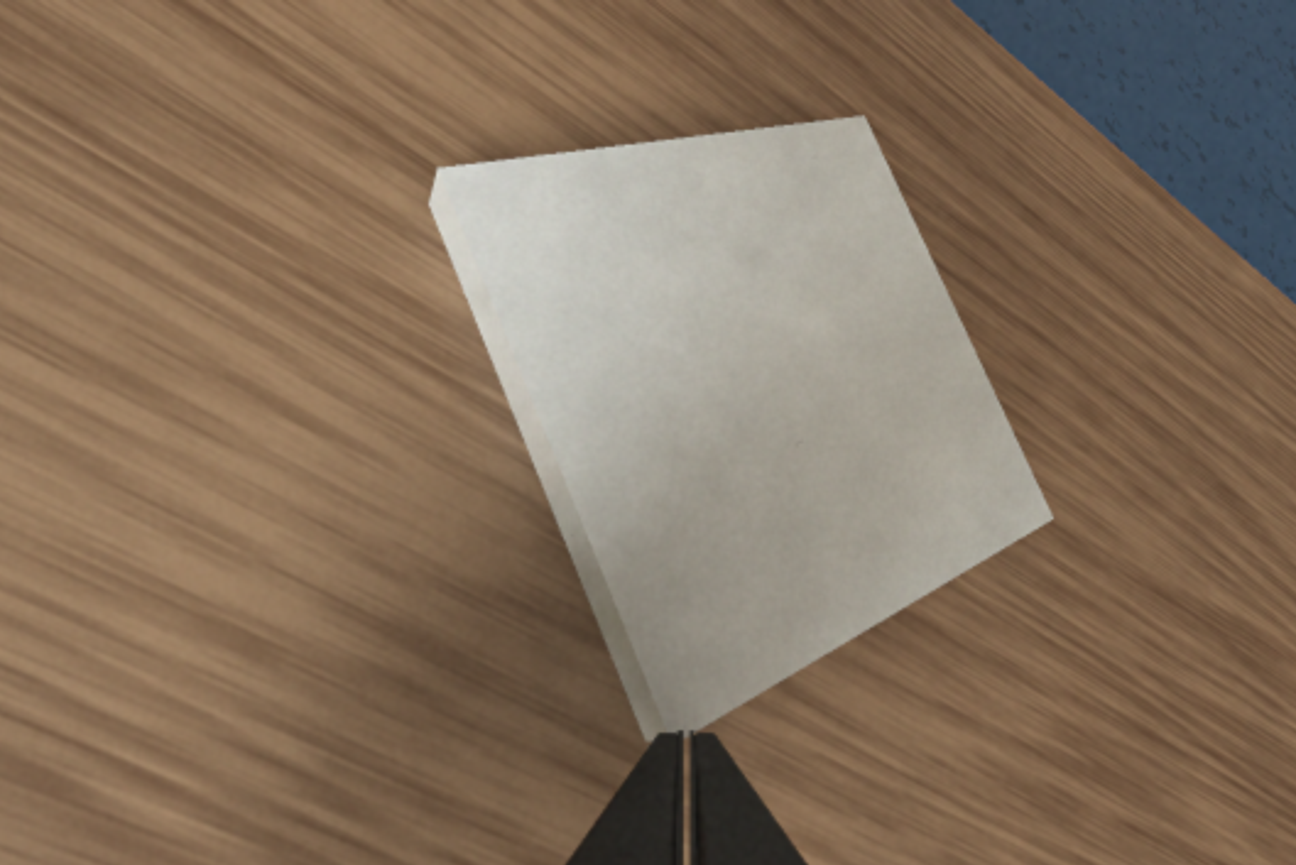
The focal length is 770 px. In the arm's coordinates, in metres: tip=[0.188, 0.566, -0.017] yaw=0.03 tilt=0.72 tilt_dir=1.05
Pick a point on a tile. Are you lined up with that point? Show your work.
Tile: at (736, 398)
Going straight down, the gripper lands at: (658, 767)
Gap right in the image ≈ 0.009 m
Gap up in the image ≈ 0.056 m
Image right, in the arm's axes = (cos(yaw), sin(yaw)) = (cos(0.03), sin(0.03)) = (1.000, 0.030)
Image up, in the arm's axes = (-sin(yaw), cos(yaw)) = (-0.030, 1.000)
Move = gap right × image right + gap up × image up = 0.009 × (1.000, 0.030) + 0.056 × (-0.030, 1.000) = (0.007, 0.056) m
New position = tip + move = (0.188, 0.566) + (0.007, 0.056) = (0.195, 0.622) m
Distance to move = √(0.007² + 0.056²) = 0.056 m
Lined up (within 0.02 m)? 0.056 ≥ 0.02, so no
